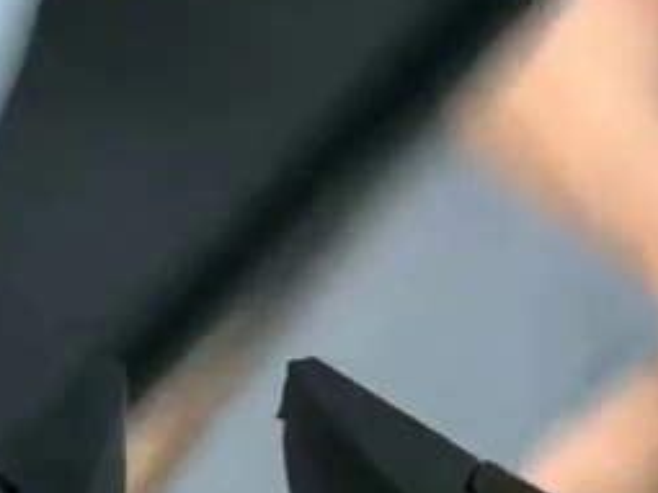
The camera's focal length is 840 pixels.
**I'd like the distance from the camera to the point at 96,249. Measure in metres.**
Approximately 0.29 metres.

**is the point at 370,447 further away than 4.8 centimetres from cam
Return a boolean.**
True

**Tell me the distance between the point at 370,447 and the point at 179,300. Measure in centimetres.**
It comes to 23 centimetres.

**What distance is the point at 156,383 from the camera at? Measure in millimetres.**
Looks like 315 millimetres.

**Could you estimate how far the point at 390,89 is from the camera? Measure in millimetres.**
Roughly 291 millimetres.

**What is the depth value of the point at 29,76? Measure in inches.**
About 10 inches.

